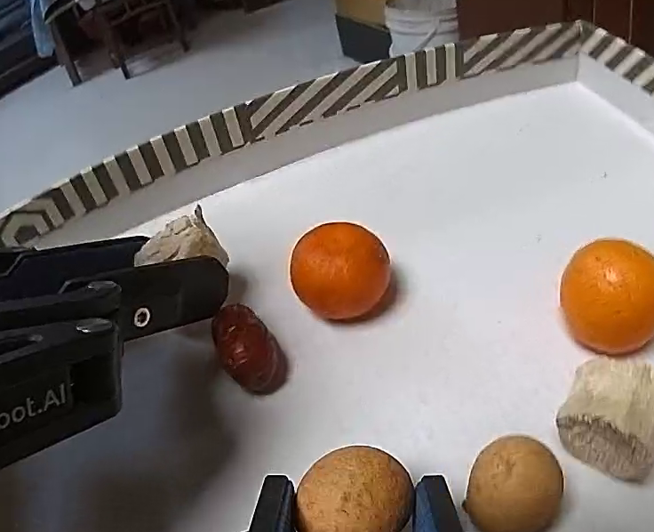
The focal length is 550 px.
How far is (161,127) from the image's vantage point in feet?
7.225

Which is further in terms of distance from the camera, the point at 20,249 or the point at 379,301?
the point at 379,301

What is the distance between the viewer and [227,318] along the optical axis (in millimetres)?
159

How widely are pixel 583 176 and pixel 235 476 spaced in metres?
0.177

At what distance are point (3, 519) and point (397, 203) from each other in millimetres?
181

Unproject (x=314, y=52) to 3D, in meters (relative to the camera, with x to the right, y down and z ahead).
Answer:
(-0.065, -1.015, 2.468)

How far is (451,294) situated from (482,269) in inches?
0.63

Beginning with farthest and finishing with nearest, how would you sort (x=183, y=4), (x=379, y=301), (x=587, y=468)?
1. (x=183, y=4)
2. (x=379, y=301)
3. (x=587, y=468)

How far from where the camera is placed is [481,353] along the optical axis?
15.8cm

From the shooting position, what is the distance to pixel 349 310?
0.539 feet

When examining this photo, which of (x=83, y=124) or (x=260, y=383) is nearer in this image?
(x=260, y=383)

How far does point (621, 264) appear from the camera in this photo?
0.137 m

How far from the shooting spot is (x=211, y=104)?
225.1 cm

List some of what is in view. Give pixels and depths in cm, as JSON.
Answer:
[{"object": "brown round fruit", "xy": [351, 507], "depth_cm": 10.2}, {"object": "red date", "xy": [249, 349], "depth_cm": 15.2}]

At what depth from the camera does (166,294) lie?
0.140m

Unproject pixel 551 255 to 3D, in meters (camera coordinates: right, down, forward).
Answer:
(0.078, -0.005, 0.181)

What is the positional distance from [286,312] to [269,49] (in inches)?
106.96

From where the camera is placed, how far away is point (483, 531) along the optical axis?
4.42 inches
